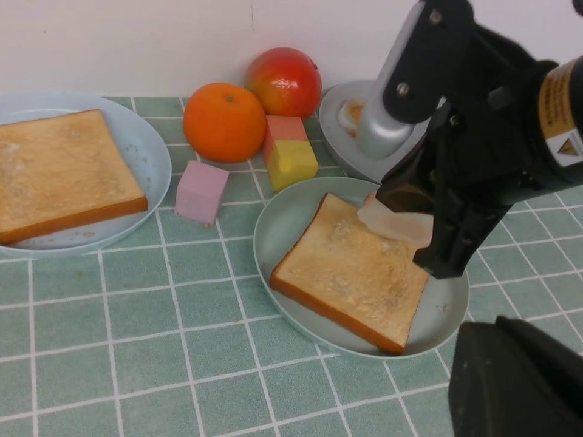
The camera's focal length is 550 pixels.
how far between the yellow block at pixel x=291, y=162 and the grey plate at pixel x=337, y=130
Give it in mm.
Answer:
119
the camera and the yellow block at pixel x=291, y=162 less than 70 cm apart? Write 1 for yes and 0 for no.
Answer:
1
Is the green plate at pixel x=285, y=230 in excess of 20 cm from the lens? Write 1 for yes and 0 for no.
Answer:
1
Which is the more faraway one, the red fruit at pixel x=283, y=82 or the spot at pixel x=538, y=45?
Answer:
spot at pixel x=538, y=45
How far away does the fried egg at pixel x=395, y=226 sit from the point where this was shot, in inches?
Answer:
17.0
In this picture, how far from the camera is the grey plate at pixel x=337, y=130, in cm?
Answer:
58.7
